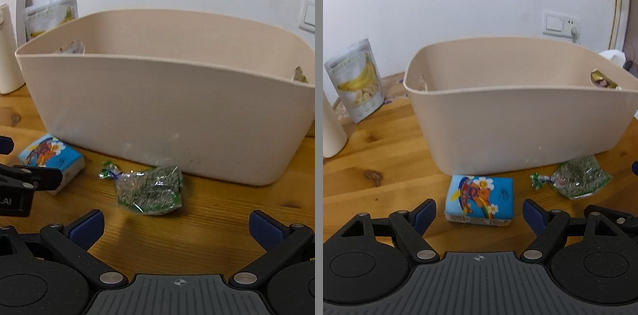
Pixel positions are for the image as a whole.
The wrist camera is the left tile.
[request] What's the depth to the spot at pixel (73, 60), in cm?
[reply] 14.6 centimeters.
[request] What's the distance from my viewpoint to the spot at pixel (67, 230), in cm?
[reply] 9.4 centimeters from the camera.
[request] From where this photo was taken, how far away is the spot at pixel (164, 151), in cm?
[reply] It's roughly 19.2 centimeters from the lens.
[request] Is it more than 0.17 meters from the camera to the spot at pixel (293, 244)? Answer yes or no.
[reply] No
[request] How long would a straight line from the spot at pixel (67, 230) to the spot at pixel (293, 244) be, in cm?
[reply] Approximately 9.5 centimeters.
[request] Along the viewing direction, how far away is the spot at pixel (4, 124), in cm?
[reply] It's 30.0 centimeters away.
